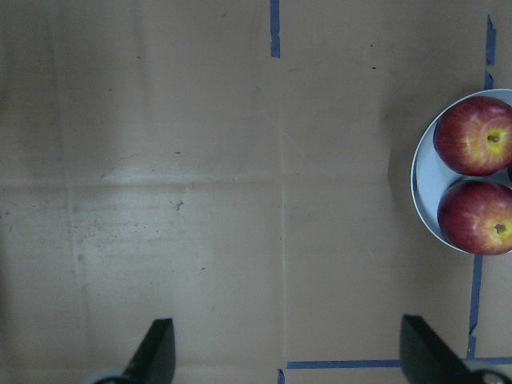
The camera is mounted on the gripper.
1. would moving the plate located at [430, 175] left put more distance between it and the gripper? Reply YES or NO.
NO
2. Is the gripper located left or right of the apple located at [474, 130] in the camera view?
Left
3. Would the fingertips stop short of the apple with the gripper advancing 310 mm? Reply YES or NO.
NO
